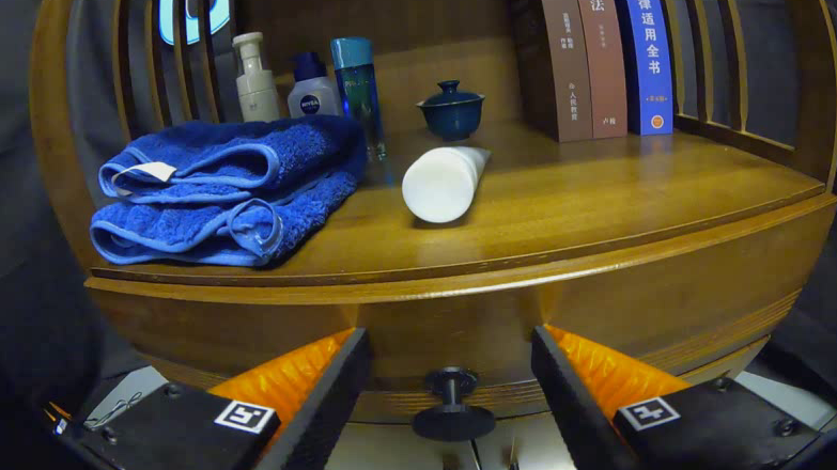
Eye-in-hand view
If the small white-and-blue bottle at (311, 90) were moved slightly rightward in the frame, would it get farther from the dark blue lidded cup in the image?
no

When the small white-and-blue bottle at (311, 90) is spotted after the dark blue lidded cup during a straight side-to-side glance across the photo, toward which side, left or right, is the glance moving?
left

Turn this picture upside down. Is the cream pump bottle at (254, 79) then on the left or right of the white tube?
right

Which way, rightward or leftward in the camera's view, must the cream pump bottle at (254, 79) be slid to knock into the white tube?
rightward

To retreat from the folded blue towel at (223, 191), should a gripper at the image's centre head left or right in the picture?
right

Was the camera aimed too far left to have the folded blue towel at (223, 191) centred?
no

